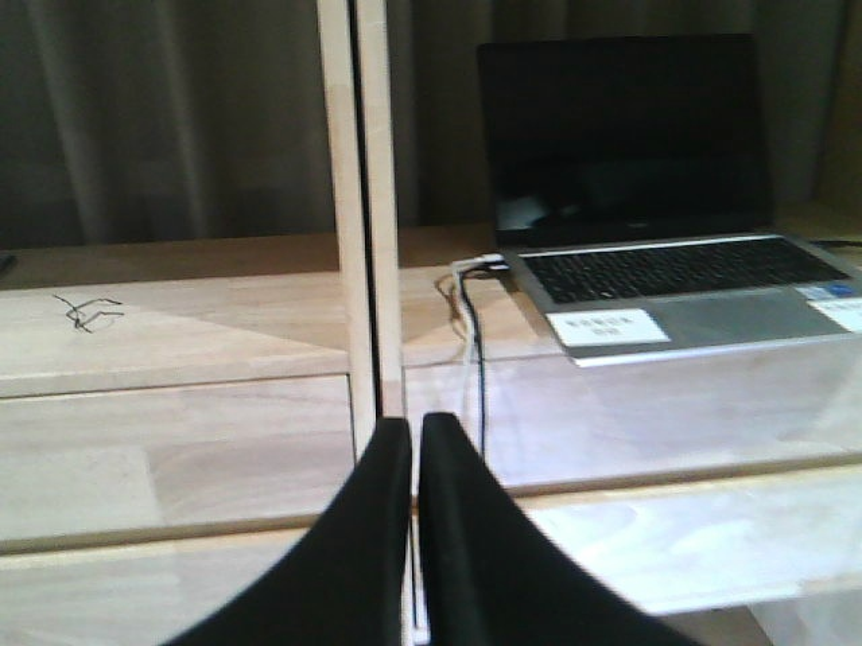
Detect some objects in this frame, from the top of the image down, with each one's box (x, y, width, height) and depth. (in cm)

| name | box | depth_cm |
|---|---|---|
| gray curtain | [0, 0, 334, 248] | 78.5 |
| gray curtain | [389, 0, 454, 223] | 82.9 |
| silver laptop | [478, 35, 384, 330] | 69.4 |
| white cable | [450, 257, 35, 163] | 66.0 |
| black wire | [53, 295, 71, 39] | 57.9 |

